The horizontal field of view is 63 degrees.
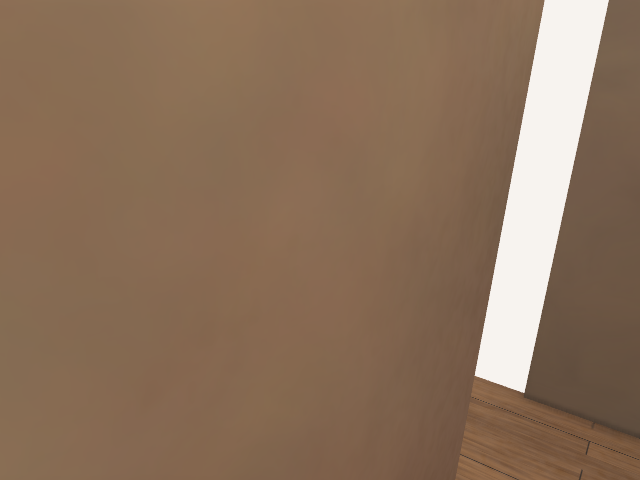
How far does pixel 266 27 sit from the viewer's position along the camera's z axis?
1.434ft

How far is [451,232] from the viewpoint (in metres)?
0.979

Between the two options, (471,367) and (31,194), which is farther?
(471,367)

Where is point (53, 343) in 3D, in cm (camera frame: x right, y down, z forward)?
(-17.1, 6.6, 33.4)

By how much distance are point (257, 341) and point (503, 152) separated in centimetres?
85.7

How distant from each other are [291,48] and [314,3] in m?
0.053

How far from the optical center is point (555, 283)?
8.682 feet

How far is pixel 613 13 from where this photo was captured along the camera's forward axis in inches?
91.73

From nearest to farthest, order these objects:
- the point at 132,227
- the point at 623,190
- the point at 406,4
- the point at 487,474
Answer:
1. the point at 132,227
2. the point at 406,4
3. the point at 487,474
4. the point at 623,190

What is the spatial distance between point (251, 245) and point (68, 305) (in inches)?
7.10

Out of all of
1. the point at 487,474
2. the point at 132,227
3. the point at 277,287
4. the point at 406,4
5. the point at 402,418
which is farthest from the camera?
the point at 487,474

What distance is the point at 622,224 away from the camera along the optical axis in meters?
2.442

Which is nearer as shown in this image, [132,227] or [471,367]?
[132,227]

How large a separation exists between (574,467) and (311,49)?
2416mm

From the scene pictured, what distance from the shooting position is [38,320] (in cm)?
32.2

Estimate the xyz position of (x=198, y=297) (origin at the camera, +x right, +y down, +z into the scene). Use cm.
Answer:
(-10.2, 4.8, 43.8)

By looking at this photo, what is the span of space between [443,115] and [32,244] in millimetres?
656

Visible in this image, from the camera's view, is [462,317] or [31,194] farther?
[462,317]

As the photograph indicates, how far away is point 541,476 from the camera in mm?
2202

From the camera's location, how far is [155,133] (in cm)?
36.6

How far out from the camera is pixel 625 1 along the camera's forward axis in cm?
229.9

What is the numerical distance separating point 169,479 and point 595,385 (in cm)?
269.2

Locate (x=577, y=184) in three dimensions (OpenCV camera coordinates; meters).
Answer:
(1.245, -0.268, 2.519)
